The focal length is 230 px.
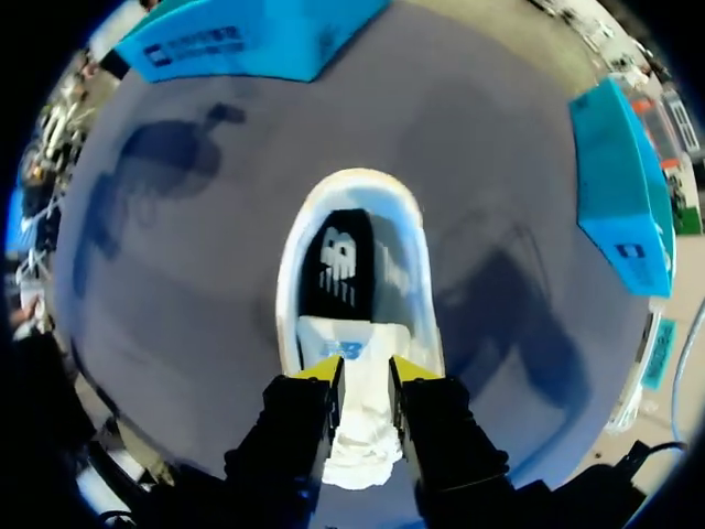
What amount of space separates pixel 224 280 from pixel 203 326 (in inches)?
2.31

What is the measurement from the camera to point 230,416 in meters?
0.198

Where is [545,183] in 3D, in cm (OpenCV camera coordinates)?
(24.2, -11.9, 23.0)

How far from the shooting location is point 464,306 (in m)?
0.220

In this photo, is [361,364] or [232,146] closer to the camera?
[361,364]

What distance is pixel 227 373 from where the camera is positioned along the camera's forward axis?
0.197 meters

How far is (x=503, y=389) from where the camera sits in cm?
23.2

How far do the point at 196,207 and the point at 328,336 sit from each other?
0.199m

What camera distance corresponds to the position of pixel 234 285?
196mm

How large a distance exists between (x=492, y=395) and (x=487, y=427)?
0.189 ft

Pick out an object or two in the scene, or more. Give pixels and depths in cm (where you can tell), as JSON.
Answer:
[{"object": "dark insole", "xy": [345, 269]}, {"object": "white tongue", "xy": [347, 336], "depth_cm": 12.1}]

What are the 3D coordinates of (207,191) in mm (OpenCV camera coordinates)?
(-166, -83, 188)

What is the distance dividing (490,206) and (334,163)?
16.9 centimetres

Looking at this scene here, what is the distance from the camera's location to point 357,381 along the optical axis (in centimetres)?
12.1

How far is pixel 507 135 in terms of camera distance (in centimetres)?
22.2

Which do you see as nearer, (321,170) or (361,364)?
(361,364)

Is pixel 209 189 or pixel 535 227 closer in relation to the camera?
pixel 209 189

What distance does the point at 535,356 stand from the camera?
23.6 centimetres
